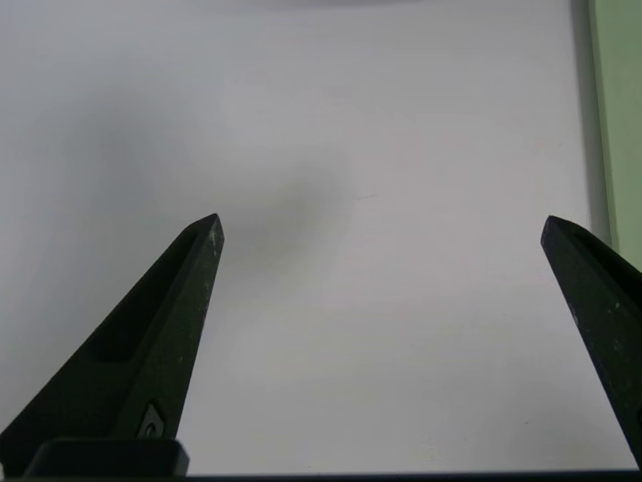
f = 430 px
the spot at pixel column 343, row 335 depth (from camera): 27 centimeters
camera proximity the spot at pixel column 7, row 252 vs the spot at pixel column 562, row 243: the spot at pixel column 562, row 243
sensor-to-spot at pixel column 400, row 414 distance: 27 centimeters
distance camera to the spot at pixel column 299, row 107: 29 centimeters
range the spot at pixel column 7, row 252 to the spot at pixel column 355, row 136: 25 centimeters
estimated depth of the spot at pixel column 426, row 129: 28 centimeters
